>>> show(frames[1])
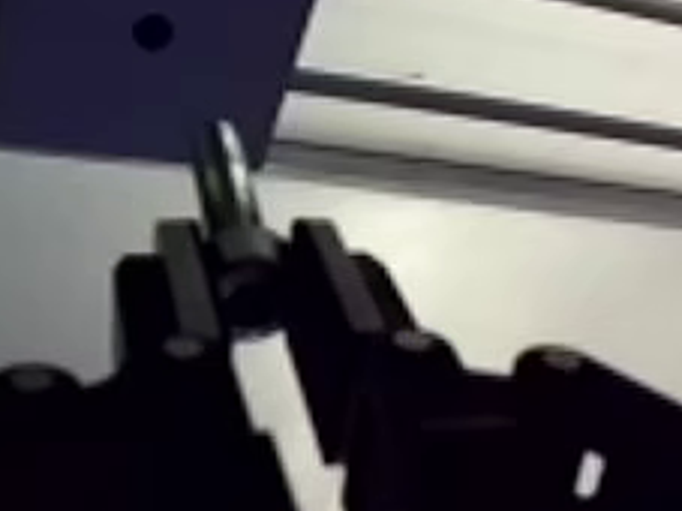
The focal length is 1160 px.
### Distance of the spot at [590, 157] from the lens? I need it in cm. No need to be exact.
42 cm

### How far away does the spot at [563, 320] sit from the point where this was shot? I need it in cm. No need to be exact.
46 cm

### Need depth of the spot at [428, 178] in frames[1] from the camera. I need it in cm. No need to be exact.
40 cm

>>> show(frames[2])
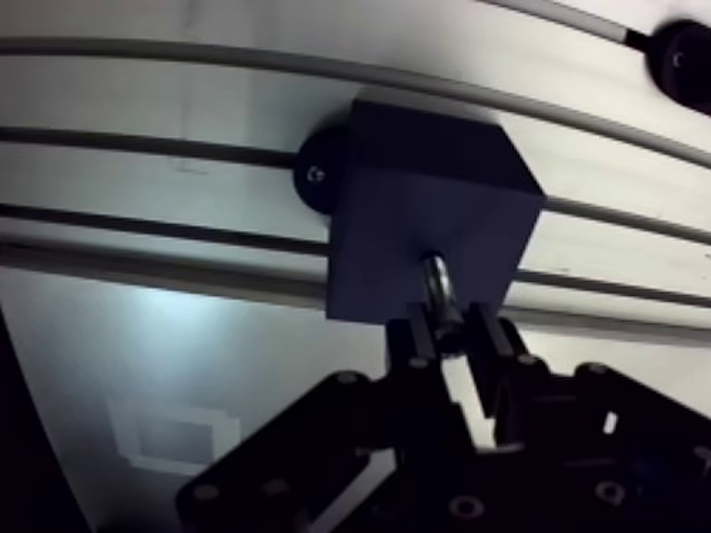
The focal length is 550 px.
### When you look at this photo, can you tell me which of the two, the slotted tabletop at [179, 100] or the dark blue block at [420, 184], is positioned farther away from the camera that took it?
the slotted tabletop

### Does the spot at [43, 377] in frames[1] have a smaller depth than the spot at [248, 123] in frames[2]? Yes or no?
yes

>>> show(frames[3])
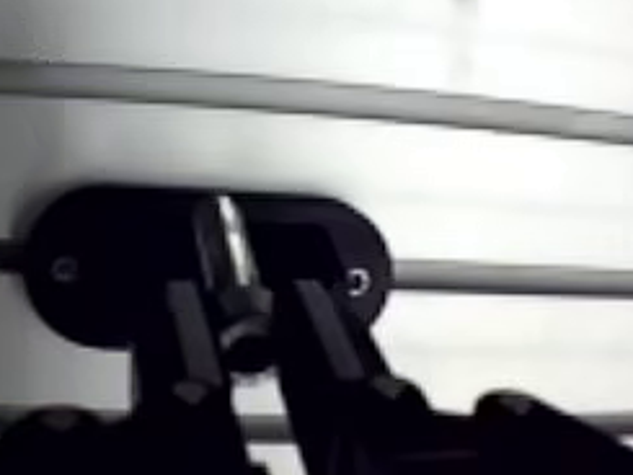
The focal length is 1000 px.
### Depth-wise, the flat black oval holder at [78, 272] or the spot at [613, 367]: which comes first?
the flat black oval holder at [78, 272]

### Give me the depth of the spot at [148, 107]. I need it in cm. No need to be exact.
27 cm

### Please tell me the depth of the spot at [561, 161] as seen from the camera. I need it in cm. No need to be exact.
31 cm

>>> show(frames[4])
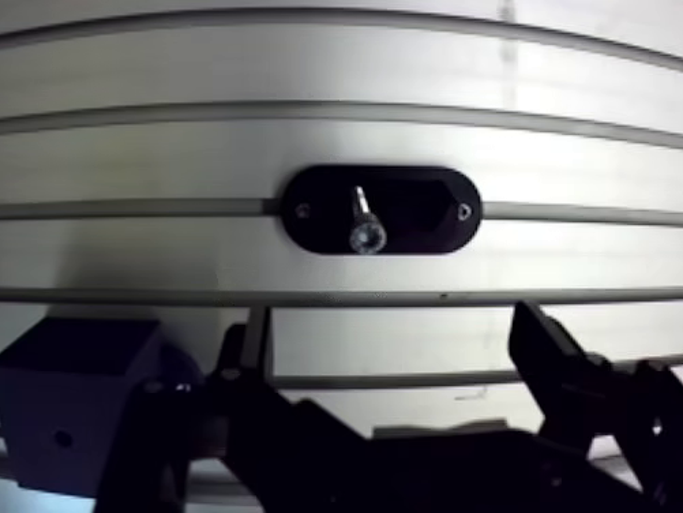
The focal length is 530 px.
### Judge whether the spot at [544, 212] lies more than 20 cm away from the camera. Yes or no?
yes

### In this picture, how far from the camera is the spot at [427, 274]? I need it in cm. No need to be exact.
28 cm

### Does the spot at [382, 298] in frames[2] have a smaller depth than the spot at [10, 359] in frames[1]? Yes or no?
yes

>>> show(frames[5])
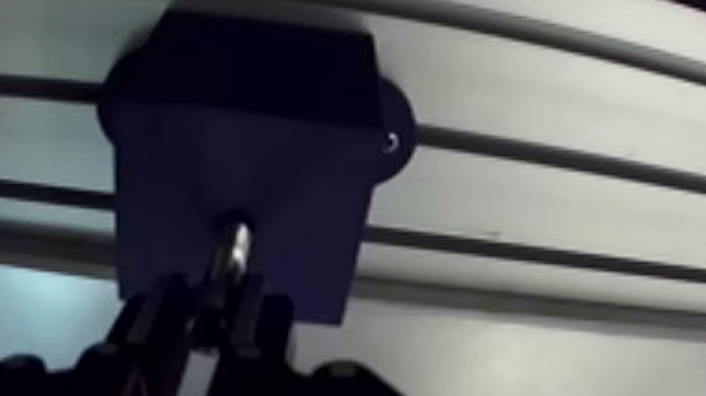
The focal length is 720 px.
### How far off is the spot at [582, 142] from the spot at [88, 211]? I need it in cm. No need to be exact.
21 cm

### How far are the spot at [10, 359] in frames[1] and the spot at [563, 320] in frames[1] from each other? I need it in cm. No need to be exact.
22 cm

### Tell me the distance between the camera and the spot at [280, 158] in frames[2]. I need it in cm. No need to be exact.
27 cm

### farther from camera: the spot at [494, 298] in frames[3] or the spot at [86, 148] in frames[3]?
the spot at [494, 298] in frames[3]

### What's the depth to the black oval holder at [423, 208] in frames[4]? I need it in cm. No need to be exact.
26 cm

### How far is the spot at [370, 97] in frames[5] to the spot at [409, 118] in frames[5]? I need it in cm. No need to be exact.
6 cm

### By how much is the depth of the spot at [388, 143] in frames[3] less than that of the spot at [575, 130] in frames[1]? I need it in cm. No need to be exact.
13 cm

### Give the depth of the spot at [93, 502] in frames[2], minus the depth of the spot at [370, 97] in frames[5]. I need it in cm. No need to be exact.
24 cm

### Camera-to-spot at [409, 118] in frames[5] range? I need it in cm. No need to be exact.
26 cm

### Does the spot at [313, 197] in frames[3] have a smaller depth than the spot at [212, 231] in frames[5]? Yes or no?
no

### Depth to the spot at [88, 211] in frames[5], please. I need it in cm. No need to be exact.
29 cm

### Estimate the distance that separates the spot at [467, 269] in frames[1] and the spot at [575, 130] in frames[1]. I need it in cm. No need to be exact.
6 cm

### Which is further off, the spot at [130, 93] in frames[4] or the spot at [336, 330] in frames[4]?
the spot at [336, 330] in frames[4]

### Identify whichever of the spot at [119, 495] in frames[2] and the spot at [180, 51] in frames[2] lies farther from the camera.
the spot at [119, 495] in frames[2]

